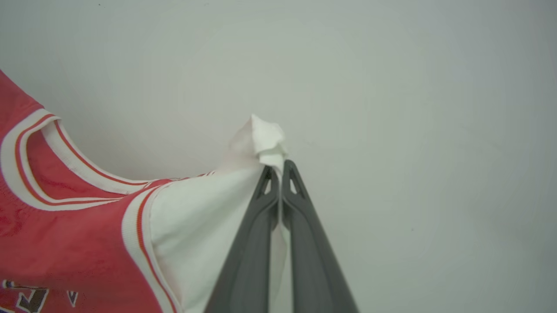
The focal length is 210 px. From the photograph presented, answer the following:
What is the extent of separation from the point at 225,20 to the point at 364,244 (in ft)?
1.290

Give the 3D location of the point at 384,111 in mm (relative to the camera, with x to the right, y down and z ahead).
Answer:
(148, -60, 289)

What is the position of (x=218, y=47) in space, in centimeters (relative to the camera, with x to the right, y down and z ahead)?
(-8.2, -15.0, 29.4)

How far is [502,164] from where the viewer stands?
0.278 m

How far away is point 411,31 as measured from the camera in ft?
0.858

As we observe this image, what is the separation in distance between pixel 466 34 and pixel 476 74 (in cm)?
5.1

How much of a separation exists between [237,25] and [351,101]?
0.612ft

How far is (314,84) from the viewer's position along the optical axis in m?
0.293

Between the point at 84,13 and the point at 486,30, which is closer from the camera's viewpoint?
the point at 486,30

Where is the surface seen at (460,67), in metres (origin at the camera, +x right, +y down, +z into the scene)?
(0.236, -0.112, 0.262)

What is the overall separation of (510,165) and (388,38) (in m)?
0.247

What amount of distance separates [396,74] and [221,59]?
23.9 cm

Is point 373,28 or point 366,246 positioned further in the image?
point 366,246

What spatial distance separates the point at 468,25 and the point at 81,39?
53.4 centimetres

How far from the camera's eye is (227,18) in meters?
0.283

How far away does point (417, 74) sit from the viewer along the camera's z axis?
27.2cm

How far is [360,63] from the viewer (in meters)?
0.279

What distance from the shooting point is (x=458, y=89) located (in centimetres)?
26.8

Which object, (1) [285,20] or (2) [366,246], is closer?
(1) [285,20]

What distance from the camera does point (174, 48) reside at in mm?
299

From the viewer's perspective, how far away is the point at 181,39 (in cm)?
29.5
